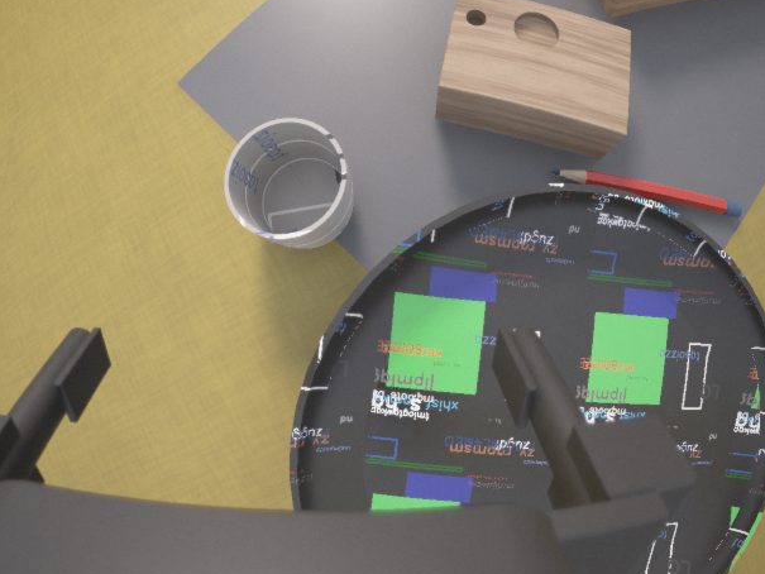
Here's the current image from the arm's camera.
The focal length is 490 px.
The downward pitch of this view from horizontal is 85 deg.
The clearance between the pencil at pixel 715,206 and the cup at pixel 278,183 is 0.102 m.
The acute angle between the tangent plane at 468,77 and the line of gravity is 90 deg.
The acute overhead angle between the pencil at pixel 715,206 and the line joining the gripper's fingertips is 9 deg.
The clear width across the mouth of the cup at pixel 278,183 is 0.050 m.
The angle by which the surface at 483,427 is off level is 0 deg.
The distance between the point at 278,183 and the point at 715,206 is 0.242 m.
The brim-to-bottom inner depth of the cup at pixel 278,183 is 0.046 m.
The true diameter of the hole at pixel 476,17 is 0.010 m.
